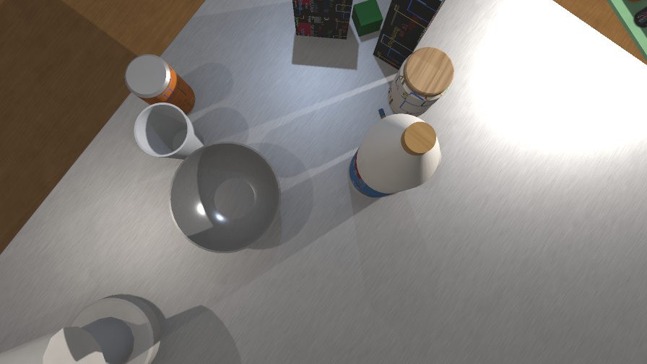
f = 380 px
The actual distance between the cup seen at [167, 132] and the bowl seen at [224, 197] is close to 5.7in.
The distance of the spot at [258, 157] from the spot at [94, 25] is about 46.8in.
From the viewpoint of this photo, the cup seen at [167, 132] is 25.0in away.
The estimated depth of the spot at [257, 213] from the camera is 25.5in.
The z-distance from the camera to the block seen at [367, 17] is 25.5in.
